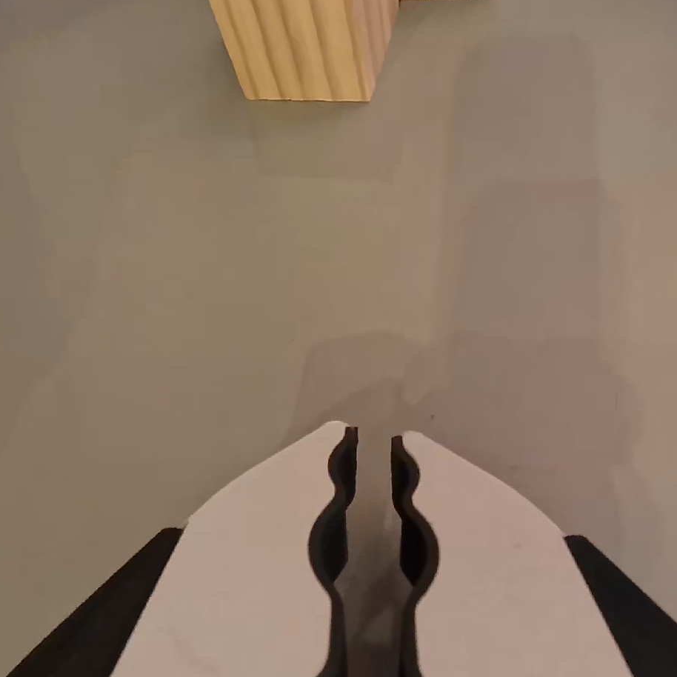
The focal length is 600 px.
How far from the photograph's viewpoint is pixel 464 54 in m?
0.247

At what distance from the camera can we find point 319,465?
0.109 m

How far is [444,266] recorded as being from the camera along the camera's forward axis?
0.197 metres

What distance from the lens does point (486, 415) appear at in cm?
16.5

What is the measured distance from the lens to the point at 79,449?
0.618 ft

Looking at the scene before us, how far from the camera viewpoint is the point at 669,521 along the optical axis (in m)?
0.138

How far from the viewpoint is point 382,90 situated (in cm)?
24.7

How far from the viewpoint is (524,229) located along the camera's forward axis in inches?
7.79
